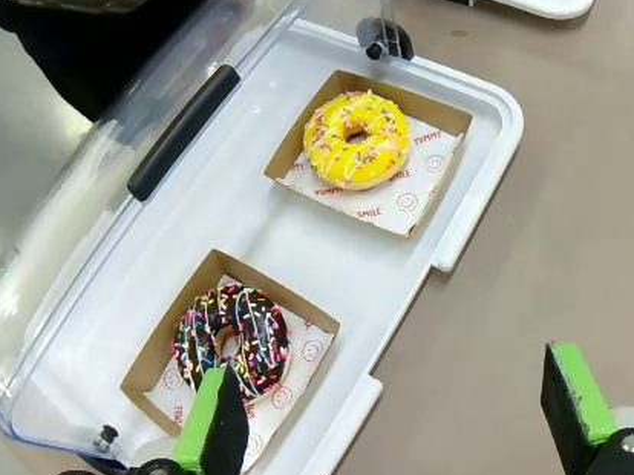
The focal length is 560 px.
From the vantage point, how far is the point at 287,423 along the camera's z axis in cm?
41.4

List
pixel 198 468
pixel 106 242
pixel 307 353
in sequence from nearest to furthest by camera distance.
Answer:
1. pixel 198 468
2. pixel 106 242
3. pixel 307 353

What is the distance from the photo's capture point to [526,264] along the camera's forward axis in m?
0.431

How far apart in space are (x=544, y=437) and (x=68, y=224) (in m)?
0.363

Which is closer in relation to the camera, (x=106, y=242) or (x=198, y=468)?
(x=198, y=468)

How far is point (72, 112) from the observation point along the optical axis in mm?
1926

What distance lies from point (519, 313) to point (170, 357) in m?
0.288

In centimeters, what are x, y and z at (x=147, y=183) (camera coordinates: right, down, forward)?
(-9.4, -2.9, 29.7)

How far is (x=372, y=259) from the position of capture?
45.5 cm

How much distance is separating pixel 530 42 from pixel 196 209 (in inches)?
14.75

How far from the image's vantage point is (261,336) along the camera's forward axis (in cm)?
40.9

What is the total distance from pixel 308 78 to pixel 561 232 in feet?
0.949

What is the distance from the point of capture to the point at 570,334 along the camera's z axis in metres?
0.401

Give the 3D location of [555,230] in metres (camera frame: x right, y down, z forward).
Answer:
(0.199, -0.004, 0.436)

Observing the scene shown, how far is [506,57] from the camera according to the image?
20.28 inches

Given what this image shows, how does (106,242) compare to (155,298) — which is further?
(155,298)

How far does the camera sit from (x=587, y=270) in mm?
417

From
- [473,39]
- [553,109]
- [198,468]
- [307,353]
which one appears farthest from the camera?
[473,39]

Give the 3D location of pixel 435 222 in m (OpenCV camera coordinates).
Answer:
(0.098, -0.012, 0.453)

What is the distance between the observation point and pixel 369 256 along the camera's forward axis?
1.496 ft

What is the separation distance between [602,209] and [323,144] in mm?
249

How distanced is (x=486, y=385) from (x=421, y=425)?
5.8 centimetres

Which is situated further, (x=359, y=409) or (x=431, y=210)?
(x=431, y=210)
